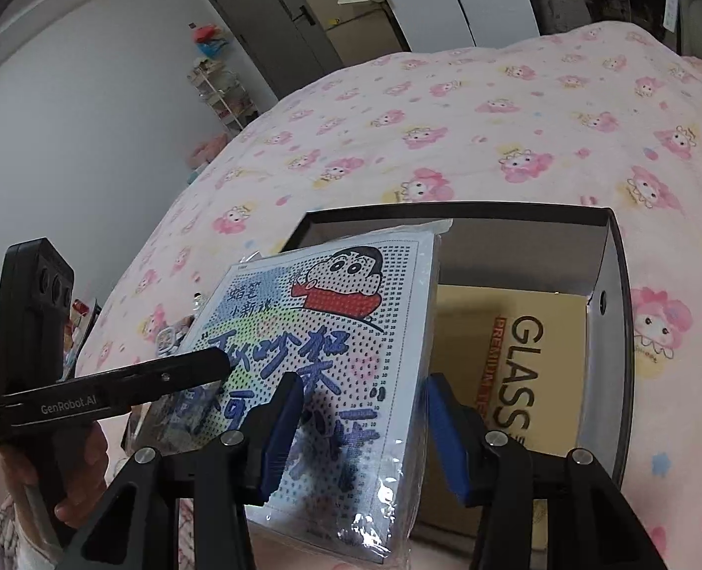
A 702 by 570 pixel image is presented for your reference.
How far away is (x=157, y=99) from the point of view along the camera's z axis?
1674mm

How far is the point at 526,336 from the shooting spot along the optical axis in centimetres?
20.0

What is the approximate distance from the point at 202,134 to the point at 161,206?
2.253ft

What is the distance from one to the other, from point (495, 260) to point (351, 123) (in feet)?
1.840

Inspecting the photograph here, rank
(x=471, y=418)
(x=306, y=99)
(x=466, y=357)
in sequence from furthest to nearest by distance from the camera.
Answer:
(x=306, y=99), (x=466, y=357), (x=471, y=418)

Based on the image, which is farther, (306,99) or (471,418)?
(306,99)

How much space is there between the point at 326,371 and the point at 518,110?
0.564 meters

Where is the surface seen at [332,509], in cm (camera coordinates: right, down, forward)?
(-0.7, 7.5, 8.3)

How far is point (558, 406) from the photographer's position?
157 millimetres

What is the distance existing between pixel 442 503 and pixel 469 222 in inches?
8.18

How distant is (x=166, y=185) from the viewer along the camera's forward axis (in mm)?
1906

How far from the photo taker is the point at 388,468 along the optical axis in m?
0.087

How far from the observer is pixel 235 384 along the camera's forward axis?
136mm

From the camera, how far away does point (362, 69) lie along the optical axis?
35.36 inches

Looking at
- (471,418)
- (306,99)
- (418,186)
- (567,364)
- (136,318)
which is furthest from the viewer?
(306,99)

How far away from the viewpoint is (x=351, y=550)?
7.1cm

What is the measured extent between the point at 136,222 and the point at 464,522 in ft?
7.647

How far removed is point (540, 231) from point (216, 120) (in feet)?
8.787

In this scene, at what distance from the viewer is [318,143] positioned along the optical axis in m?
0.668

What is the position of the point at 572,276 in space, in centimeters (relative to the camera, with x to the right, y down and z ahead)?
(18.9, -1.0, 21.4)

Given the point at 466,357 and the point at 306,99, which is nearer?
the point at 466,357

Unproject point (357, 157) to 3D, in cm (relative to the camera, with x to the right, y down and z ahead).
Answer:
(1.0, -23.7, 53.4)

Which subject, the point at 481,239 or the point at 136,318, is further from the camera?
the point at 136,318
